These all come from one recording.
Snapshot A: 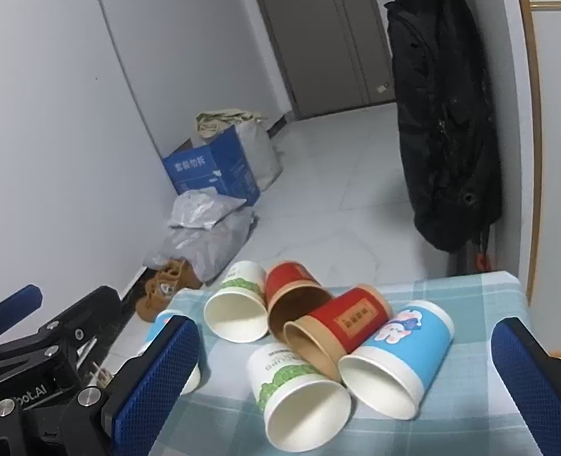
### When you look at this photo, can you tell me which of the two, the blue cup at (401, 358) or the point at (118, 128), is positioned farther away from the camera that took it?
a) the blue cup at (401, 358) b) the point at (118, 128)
b

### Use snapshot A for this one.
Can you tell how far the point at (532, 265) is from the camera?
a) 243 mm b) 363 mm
b

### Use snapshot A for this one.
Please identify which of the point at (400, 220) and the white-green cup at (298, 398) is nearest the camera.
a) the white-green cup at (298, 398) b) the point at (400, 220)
a

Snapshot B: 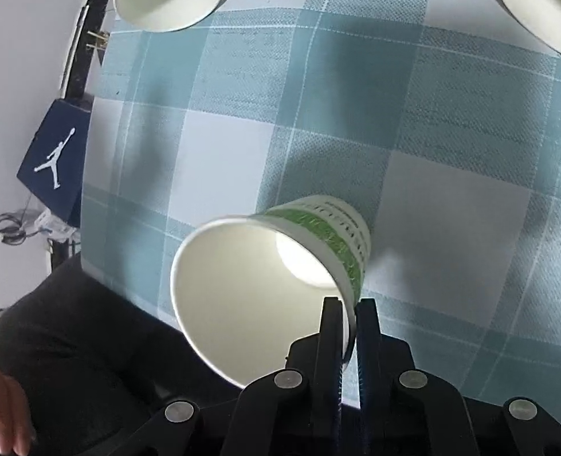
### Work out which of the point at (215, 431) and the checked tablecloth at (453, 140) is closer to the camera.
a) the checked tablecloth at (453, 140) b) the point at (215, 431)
b

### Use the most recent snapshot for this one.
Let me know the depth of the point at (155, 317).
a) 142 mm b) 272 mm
b

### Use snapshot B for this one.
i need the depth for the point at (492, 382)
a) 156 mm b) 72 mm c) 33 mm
a

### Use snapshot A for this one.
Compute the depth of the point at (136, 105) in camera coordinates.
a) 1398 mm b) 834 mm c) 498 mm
a

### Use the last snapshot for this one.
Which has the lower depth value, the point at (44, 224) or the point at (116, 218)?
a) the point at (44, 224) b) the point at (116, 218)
b

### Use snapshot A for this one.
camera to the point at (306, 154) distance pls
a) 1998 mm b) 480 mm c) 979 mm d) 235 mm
a

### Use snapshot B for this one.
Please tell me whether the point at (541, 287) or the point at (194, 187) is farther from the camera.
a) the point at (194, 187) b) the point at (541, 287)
a

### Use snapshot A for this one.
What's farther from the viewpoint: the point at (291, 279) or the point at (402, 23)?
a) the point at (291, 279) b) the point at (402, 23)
b

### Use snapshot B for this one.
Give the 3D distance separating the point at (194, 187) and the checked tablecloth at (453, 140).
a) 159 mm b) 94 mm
a

